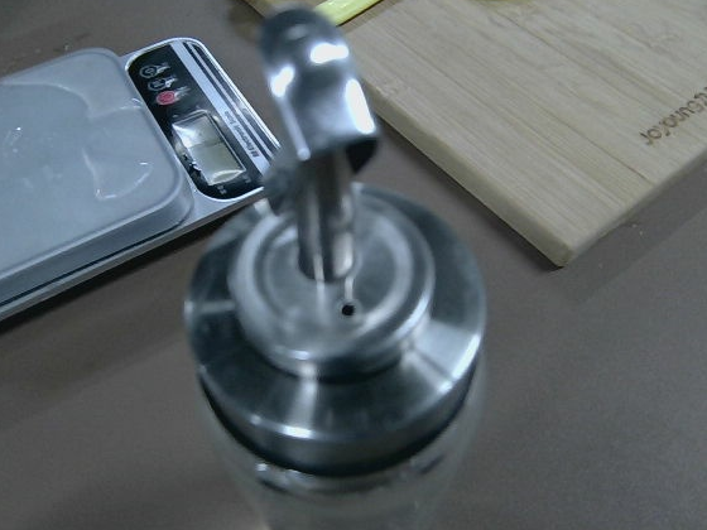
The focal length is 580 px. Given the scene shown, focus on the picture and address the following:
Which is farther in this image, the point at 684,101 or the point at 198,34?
the point at 198,34

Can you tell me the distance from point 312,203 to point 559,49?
1.099 ft

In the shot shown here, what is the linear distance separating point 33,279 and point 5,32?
0.851 feet

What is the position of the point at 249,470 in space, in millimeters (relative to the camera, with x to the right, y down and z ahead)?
(-19, 37, 105)

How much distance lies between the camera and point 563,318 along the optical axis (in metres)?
0.28

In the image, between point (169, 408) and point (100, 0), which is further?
point (100, 0)

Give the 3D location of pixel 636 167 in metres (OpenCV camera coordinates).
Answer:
(0.146, -0.051, 0.306)

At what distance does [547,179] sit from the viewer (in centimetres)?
30.4

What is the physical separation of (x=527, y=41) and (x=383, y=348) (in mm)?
332

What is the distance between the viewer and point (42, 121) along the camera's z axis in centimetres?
30.9

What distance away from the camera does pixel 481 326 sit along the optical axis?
0.316ft

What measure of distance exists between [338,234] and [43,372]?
0.24 meters

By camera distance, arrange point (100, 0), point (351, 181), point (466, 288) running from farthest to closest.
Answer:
point (100, 0)
point (466, 288)
point (351, 181)

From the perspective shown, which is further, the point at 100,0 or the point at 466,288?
the point at 100,0

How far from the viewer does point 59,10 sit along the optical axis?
17.02 inches

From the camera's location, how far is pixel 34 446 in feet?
0.82

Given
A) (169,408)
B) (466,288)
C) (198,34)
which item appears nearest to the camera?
(466,288)

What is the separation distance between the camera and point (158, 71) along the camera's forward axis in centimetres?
35.5

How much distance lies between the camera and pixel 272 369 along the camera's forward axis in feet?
0.30

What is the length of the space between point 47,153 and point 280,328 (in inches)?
10.30

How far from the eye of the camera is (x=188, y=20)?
0.42 m

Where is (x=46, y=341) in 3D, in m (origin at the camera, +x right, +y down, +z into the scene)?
(-0.149, 0.037, 0.278)

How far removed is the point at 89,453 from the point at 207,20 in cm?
30.8
